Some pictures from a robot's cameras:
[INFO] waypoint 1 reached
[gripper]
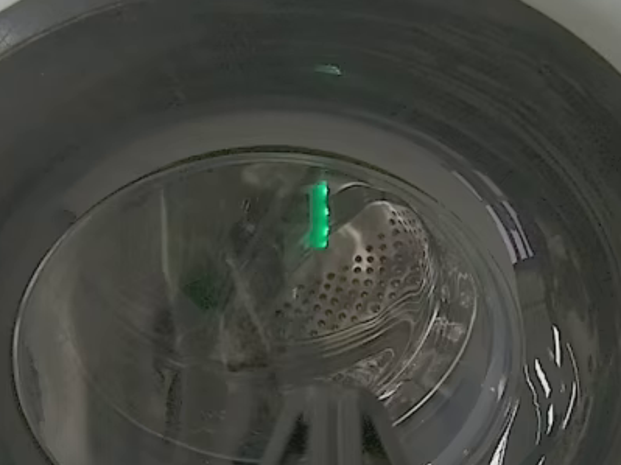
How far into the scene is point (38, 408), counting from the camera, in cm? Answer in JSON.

{"result_cm": 43.1}

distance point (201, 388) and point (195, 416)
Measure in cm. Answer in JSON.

{"result_cm": 2.1}

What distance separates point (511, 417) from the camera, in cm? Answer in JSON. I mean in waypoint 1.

{"result_cm": 44.1}

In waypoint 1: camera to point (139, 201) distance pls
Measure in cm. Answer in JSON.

{"result_cm": 40.7}

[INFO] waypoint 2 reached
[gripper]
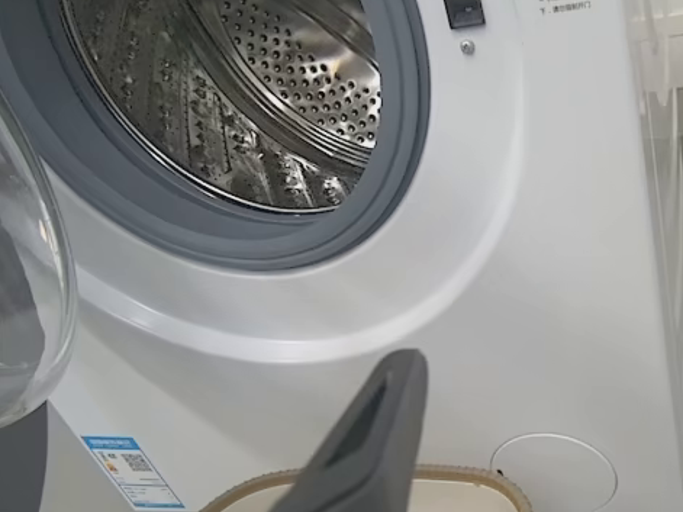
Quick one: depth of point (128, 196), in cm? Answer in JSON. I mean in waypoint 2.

{"result_cm": 58.0}

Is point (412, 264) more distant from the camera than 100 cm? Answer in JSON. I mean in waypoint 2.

{"result": false}

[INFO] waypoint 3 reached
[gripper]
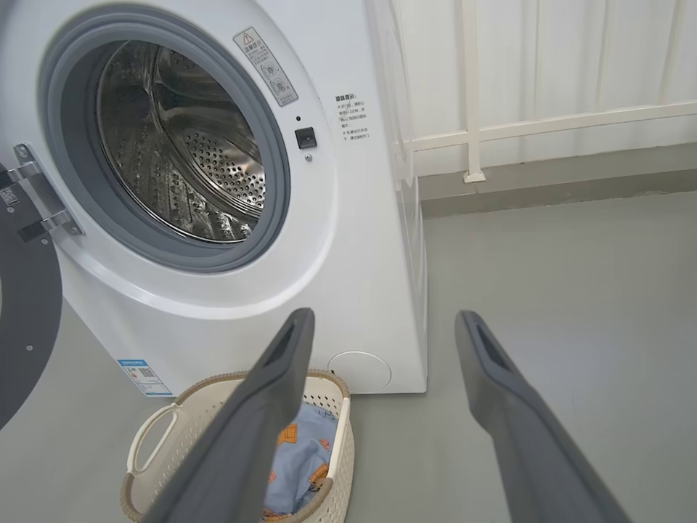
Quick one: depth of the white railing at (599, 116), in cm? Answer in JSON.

{"result_cm": 98.8}

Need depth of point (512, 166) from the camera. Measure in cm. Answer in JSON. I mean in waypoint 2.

{"result_cm": 42.6}

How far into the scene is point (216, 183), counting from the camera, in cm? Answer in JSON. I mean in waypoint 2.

{"result_cm": 60.2}

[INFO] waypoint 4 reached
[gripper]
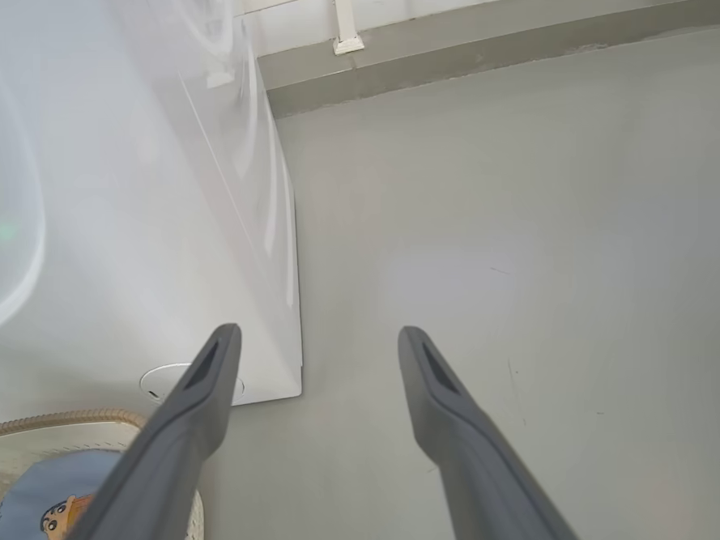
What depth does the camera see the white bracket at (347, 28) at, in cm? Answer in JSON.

{"result_cm": 85.3}

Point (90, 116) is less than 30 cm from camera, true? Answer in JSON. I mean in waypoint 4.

{"result": true}

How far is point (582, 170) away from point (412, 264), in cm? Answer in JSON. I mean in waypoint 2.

{"result_cm": 15.2}

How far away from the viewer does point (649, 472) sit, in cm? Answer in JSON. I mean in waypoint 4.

{"result_cm": 37.8}

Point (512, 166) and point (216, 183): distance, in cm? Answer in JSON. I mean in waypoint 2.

{"result_cm": 26.2}

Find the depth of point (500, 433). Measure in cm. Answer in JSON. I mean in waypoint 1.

{"result_cm": 44.9}

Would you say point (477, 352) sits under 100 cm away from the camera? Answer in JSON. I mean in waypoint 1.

{"result": true}

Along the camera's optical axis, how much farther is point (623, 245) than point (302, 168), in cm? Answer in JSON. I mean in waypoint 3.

{"result_cm": 40.4}

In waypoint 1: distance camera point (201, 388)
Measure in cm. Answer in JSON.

{"result_cm": 48.4}

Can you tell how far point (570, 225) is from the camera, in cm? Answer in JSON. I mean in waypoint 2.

{"result_cm": 42.0}

